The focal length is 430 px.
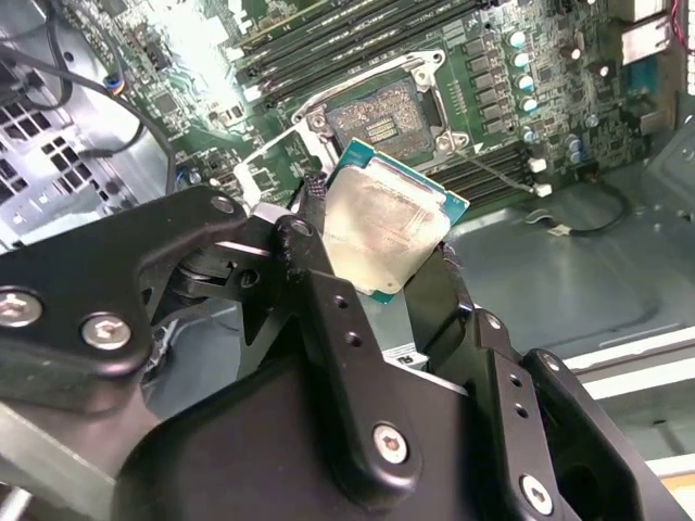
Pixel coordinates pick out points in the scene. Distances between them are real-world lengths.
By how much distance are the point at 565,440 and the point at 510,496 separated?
0.138ft

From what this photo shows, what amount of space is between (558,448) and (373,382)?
57mm

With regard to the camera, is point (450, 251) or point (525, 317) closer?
point (450, 251)

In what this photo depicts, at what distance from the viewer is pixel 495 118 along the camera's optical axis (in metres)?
0.276

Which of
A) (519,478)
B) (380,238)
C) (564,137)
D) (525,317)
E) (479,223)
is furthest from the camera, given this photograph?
(479,223)

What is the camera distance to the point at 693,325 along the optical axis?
0.632 ft

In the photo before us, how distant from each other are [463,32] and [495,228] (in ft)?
0.437

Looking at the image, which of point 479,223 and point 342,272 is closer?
point 342,272

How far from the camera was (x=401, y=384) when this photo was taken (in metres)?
0.084

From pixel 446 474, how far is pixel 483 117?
25.2cm

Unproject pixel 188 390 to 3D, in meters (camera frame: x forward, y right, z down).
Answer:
(0.308, -0.113, 0.095)

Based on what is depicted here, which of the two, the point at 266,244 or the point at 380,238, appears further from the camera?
the point at 380,238

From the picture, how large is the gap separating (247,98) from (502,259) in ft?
0.642

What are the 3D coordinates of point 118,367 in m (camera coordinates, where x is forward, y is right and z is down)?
(0.058, -0.030, 0.015)

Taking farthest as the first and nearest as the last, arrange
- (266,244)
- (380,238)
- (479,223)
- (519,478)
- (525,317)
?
(479,223) → (525,317) → (380,238) → (266,244) → (519,478)

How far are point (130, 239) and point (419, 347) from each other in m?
0.088

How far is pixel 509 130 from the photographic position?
0.283m

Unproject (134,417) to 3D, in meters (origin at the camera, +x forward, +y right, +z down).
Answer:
(0.061, -0.030, 0.023)

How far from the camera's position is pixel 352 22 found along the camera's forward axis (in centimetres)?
24.7

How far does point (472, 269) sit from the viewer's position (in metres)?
0.288

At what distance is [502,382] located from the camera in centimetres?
9.0

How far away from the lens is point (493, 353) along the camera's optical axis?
10.0 centimetres

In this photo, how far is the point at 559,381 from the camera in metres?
0.103
